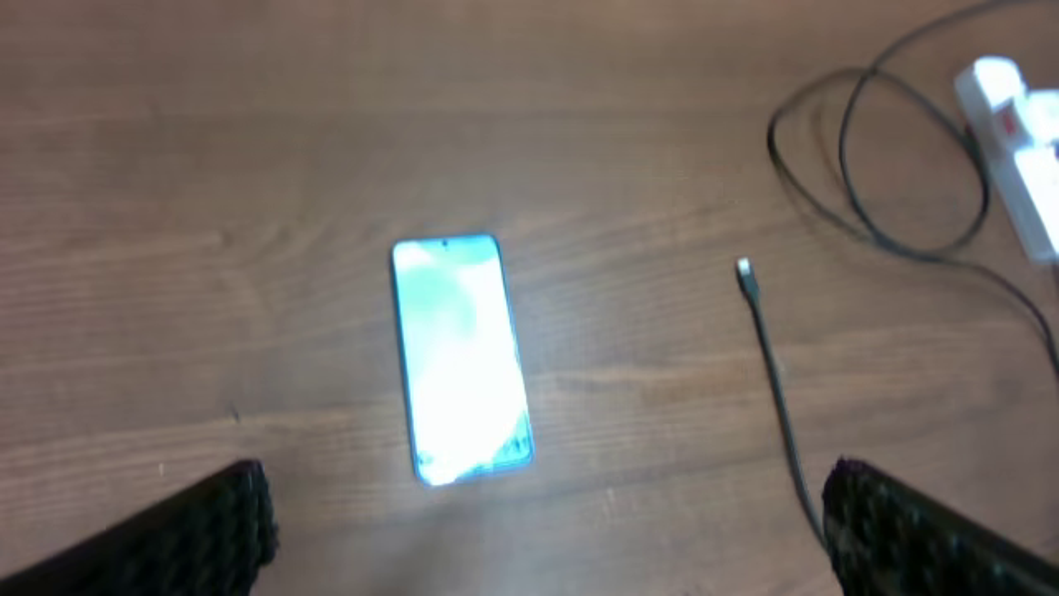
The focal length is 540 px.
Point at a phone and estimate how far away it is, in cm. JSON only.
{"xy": [465, 388], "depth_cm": 35.1}
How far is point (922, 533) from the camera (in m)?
0.07
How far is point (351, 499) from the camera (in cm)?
32.6
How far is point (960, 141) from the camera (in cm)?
53.3
